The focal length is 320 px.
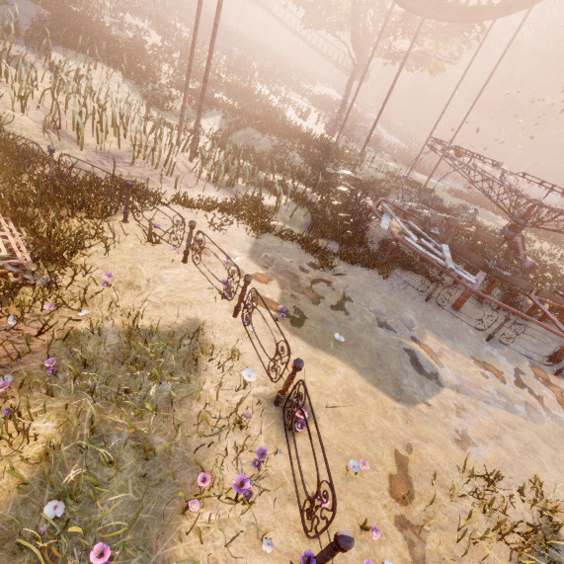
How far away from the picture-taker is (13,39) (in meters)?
13.7

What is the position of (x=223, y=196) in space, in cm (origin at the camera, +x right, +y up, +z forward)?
(-215, 314, 1171)

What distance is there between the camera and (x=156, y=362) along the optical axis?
15.7 feet

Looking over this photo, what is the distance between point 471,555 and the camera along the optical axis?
3.69 metres

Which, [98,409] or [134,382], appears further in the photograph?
[134,382]

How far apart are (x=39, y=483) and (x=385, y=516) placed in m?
4.05

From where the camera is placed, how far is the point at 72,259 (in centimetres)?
597

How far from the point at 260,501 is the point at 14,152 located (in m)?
10.3

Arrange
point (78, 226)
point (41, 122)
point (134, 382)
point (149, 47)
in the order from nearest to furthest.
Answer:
point (134, 382), point (78, 226), point (41, 122), point (149, 47)

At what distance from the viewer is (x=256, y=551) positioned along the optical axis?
3159mm

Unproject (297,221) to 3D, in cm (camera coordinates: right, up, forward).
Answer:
(62, 235, 1257)

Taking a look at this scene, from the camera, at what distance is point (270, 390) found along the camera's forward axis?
195 inches

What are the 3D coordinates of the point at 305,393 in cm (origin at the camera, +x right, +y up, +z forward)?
(30, -142, 395)

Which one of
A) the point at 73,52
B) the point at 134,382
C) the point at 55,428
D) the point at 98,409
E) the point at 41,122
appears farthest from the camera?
the point at 73,52

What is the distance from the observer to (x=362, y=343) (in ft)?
22.9

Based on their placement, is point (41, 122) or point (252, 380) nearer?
point (252, 380)

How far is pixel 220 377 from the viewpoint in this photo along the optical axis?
4.84m

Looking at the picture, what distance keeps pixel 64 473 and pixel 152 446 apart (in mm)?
897

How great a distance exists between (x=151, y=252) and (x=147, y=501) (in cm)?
503

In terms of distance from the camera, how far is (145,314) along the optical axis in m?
5.53

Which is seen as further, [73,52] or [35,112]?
[73,52]

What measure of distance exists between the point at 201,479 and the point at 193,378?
62.2 inches

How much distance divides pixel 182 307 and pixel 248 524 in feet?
12.0
